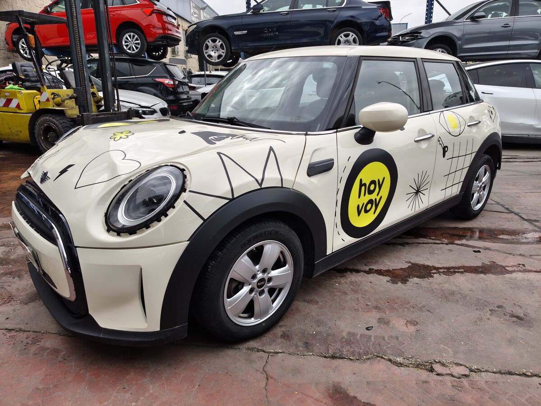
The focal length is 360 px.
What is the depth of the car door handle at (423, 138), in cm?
230.8
